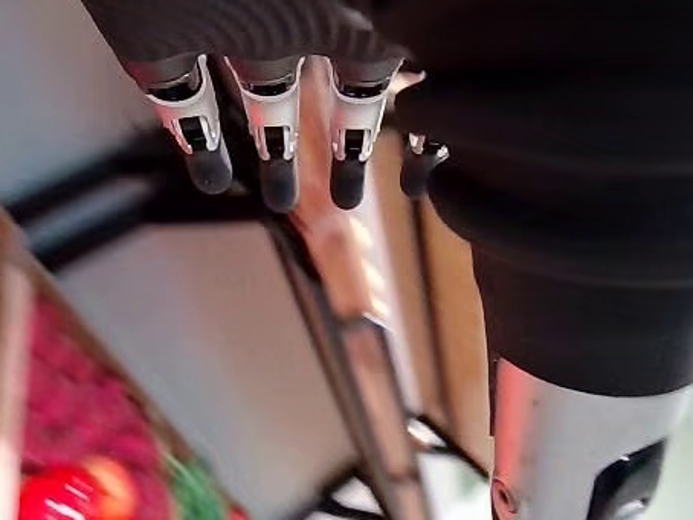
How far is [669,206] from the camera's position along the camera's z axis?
0.157 feet

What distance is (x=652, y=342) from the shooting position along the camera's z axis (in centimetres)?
5.6

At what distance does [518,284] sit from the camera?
0.060 m

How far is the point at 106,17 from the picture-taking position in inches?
3.31

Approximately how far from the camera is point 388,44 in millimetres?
75

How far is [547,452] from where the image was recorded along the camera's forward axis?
0.069 m

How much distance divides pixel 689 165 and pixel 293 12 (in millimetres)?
59

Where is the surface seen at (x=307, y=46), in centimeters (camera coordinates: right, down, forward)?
(-0.7, -3.7, 8.5)

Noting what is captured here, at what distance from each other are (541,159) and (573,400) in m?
0.035

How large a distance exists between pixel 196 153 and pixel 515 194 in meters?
0.126

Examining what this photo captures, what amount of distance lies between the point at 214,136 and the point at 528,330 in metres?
0.125

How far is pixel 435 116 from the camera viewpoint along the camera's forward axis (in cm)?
5.8

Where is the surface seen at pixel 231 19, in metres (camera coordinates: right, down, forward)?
(-0.019, -0.039, 0.080)

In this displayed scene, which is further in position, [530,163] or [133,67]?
[133,67]

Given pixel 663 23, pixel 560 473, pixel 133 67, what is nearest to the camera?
pixel 663 23

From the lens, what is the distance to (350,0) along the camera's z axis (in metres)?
0.067

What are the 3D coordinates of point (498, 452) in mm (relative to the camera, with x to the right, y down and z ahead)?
(26, 33, 77)

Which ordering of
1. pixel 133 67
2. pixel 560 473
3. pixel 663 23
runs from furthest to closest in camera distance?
pixel 133 67, pixel 560 473, pixel 663 23

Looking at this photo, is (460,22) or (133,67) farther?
(133,67)

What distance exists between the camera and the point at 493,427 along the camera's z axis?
82mm
